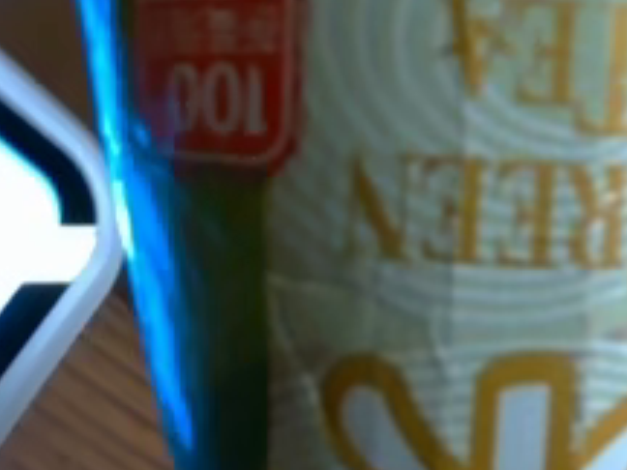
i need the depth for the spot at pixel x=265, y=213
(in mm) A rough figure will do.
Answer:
64 millimetres
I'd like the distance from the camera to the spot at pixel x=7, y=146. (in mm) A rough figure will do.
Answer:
170 millimetres
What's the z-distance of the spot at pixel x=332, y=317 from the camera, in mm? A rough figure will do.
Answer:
63 millimetres
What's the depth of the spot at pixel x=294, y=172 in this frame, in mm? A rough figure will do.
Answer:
63 millimetres
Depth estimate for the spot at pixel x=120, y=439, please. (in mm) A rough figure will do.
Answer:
264 millimetres
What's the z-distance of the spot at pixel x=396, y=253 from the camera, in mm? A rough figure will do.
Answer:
61 millimetres
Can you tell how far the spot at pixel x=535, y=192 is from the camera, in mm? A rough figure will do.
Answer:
60 millimetres
